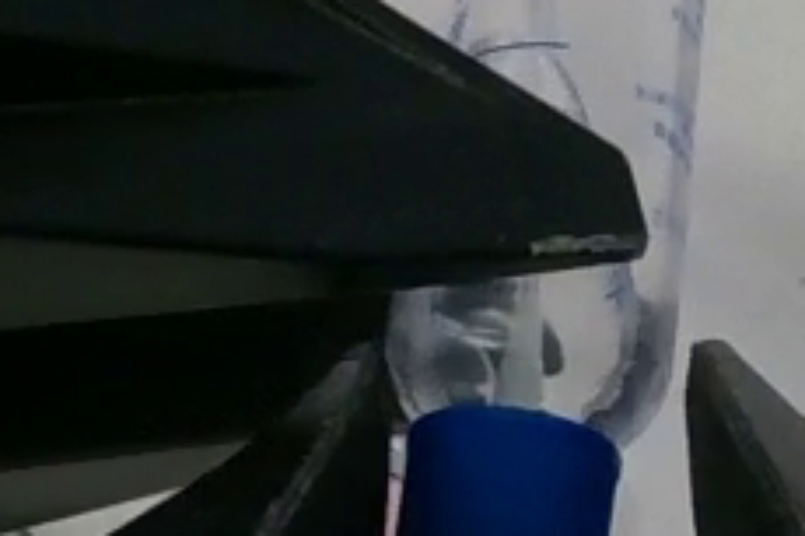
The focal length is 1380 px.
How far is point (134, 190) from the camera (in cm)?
12.5
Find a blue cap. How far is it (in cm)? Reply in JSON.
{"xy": [512, 488], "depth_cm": 13.3}
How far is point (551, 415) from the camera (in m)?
0.14
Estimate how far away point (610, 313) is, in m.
0.15
